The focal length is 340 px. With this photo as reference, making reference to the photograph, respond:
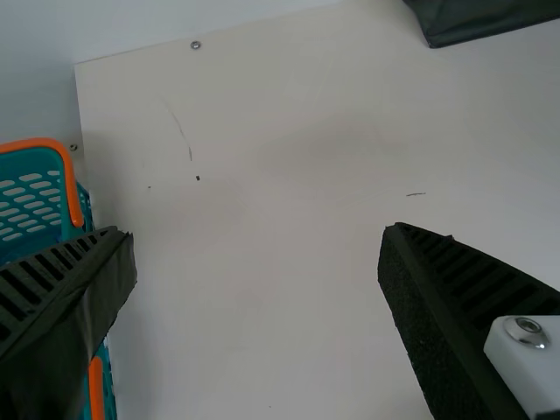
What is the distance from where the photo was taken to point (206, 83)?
0.460m

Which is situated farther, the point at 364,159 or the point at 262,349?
the point at 364,159

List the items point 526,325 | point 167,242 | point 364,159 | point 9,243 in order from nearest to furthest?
1. point 526,325
2. point 167,242
3. point 364,159
4. point 9,243

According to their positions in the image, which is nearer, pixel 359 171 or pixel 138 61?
pixel 359 171

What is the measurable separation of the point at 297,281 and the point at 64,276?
29.6 cm

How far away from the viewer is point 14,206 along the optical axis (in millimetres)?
449

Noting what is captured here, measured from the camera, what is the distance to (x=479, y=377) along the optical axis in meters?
0.062

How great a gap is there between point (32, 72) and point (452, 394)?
0.587 m

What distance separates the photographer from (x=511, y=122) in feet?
1.428

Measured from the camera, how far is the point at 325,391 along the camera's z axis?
32.8 centimetres

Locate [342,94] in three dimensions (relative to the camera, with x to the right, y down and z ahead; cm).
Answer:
(8.3, -14.7, 45.3)

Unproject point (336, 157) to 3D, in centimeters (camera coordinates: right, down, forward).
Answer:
(6.9, -5.7, 41.9)

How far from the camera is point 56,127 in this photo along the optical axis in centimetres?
55.6

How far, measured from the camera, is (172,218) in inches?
15.45

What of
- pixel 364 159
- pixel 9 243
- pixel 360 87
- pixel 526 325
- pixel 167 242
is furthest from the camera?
pixel 9 243

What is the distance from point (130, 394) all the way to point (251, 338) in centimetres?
12.7

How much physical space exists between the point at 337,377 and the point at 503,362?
30.4 cm

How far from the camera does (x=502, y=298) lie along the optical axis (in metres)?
0.076

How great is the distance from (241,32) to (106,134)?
237mm

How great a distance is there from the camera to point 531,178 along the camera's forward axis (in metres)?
0.407

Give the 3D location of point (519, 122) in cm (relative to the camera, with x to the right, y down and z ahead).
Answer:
(30.8, -10.5, 43.5)

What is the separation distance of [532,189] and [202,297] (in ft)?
1.318

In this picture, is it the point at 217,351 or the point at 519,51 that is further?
the point at 519,51
